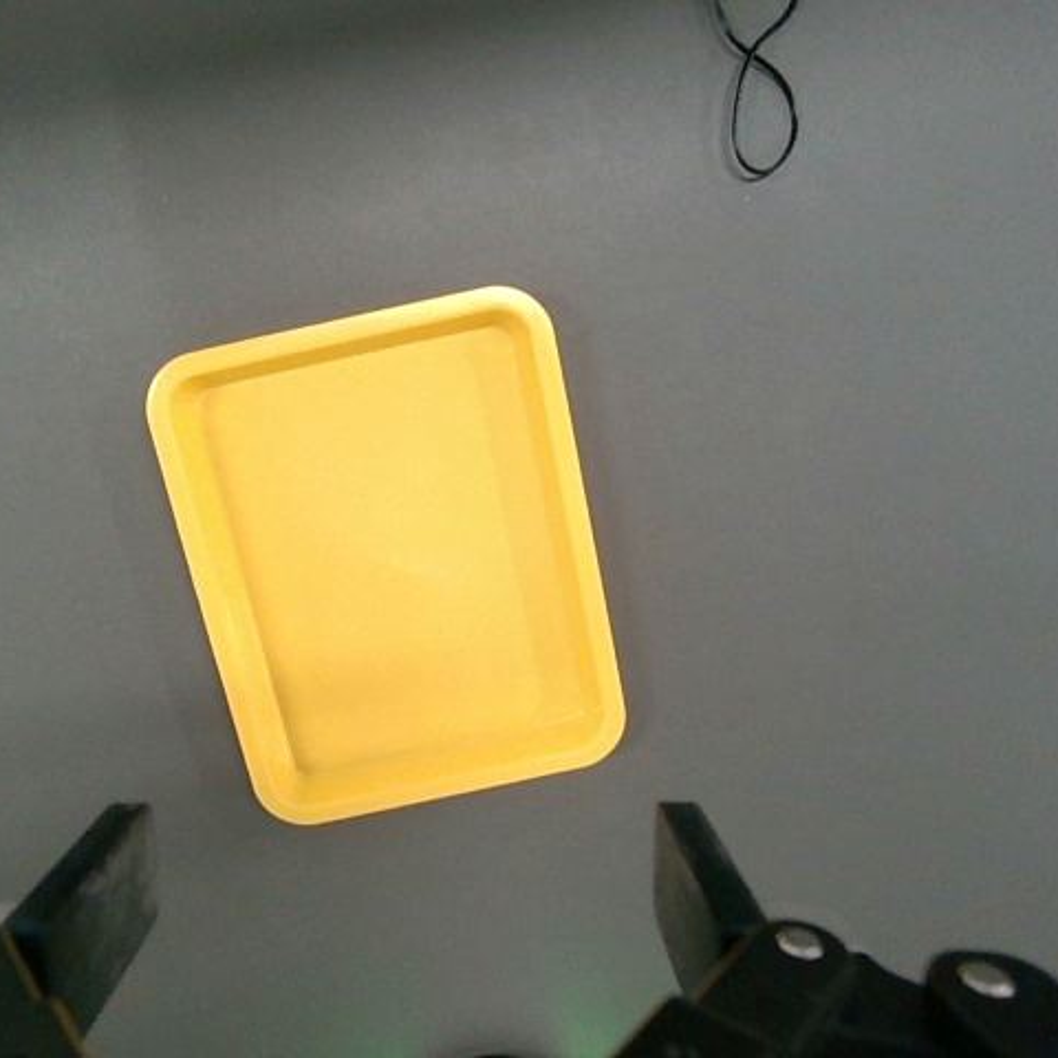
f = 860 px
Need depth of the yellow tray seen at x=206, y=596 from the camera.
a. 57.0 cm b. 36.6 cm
a
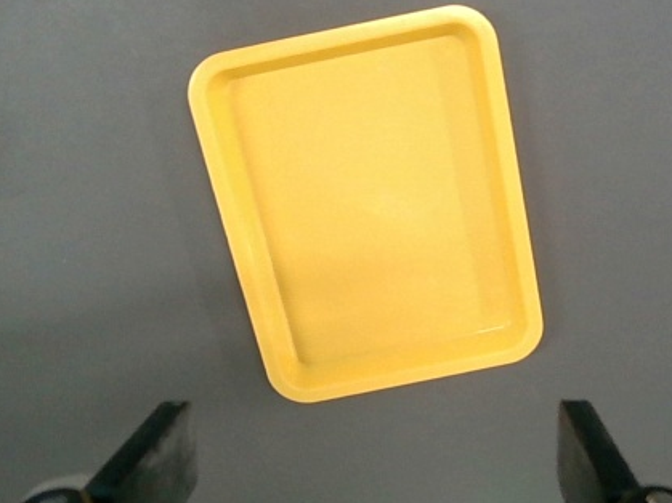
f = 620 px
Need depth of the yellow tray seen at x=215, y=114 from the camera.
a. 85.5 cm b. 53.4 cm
b
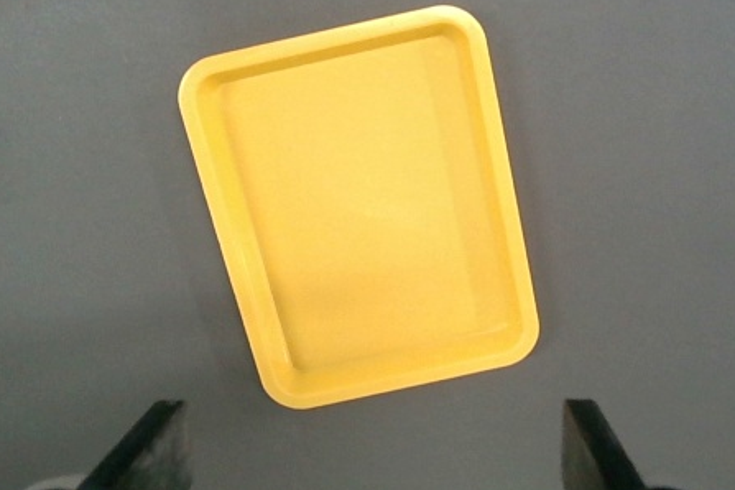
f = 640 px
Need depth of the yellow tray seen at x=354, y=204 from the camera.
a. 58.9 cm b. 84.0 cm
a
